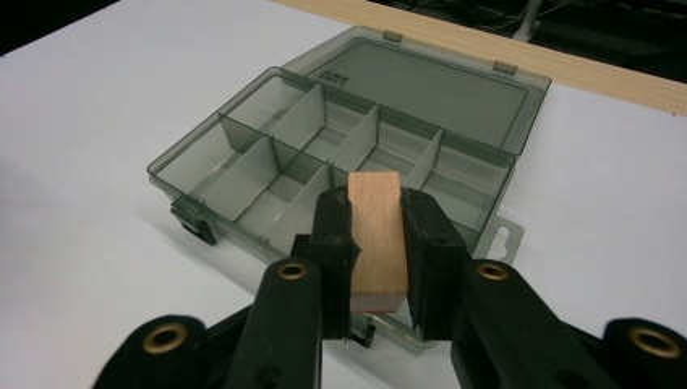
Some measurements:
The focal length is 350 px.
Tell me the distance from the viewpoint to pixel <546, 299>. Along the camera's viewing axis, pixel <546, 299> is 20.5 cm out.
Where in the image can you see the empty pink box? No empty pink box in view, so I can't say.
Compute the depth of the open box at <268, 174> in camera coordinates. The open box at <268, 174> has a depth from the camera of 25.2 cm.
